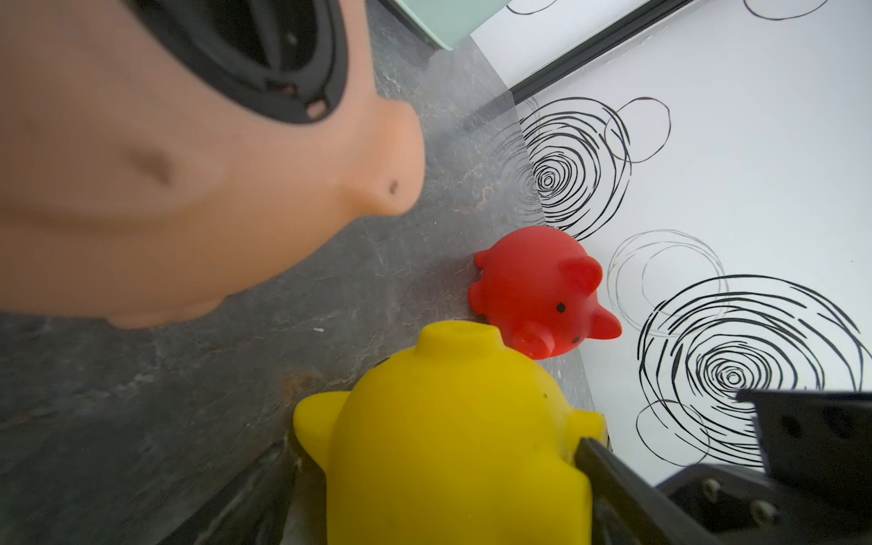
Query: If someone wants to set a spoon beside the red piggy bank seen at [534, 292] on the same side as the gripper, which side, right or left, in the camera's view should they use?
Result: left
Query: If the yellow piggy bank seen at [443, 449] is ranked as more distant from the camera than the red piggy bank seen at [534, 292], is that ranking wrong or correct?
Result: wrong
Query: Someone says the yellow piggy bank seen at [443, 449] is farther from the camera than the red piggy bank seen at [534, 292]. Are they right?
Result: no
